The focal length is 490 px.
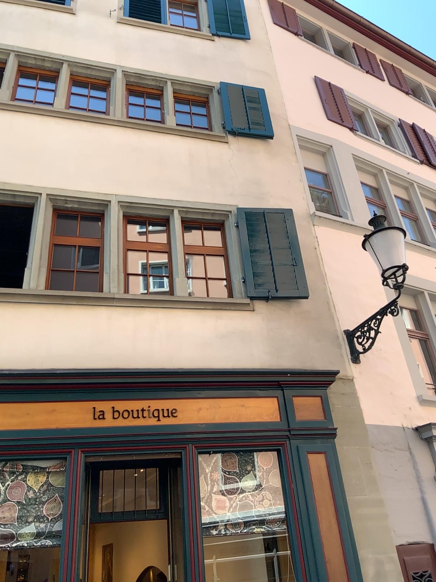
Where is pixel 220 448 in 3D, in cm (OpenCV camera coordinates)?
(1, 154, 473)

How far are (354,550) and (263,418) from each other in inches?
55.6

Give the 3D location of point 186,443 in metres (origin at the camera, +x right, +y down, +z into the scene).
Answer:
(-0.31, 1.46, 4.62)

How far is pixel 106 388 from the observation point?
4711mm

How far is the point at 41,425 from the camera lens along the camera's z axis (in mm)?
4418

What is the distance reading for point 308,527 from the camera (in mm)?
4434

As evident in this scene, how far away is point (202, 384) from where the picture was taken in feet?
16.3

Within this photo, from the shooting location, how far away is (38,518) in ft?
13.7

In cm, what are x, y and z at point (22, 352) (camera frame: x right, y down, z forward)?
(-190, 61, 472)

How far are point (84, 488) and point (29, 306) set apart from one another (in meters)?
1.87

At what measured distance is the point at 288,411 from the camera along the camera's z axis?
497cm

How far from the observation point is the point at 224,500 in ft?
15.1

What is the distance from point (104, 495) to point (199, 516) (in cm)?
88

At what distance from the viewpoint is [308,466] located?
4711 millimetres

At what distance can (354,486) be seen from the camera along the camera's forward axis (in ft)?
15.8
